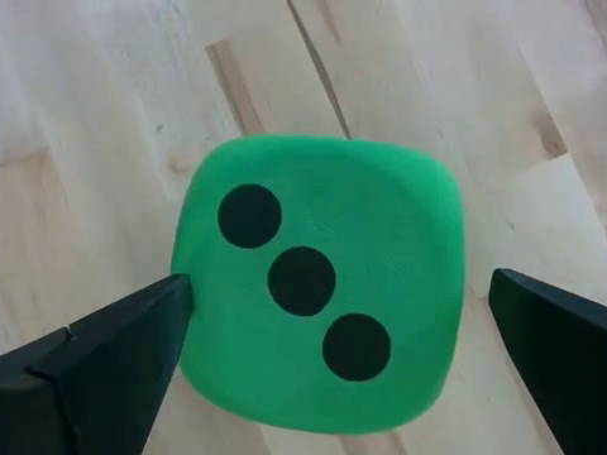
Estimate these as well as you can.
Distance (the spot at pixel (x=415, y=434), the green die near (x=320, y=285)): 11.7cm
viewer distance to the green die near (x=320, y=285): 10.5cm
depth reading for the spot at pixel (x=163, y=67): 19.3cm
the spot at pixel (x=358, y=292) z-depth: 10.4cm
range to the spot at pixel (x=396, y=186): 10.3cm
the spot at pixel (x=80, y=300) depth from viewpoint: 19.3cm
